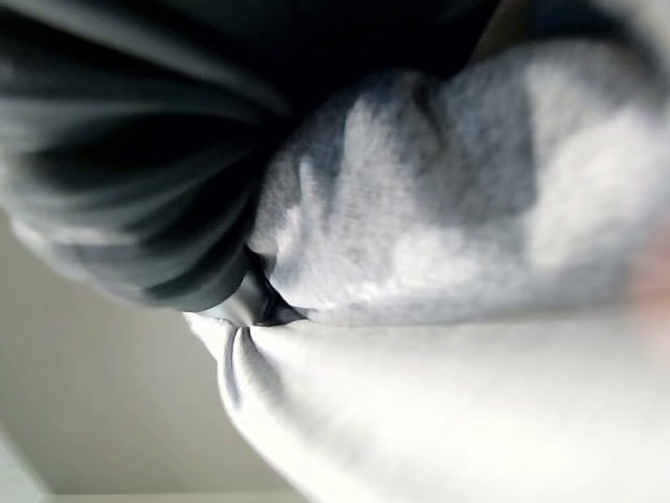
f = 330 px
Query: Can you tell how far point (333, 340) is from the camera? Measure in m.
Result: ~0.079 m.
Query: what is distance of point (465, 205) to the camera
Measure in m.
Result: ~0.062 m.
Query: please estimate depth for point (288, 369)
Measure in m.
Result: ~0.086 m.
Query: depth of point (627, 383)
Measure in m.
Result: ~0.048 m.
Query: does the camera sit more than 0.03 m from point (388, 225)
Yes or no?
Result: Yes.
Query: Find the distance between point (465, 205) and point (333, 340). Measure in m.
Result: ~0.041 m.
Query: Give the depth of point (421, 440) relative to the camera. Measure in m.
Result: ~0.066 m.
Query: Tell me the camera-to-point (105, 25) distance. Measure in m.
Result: ~0.046 m.
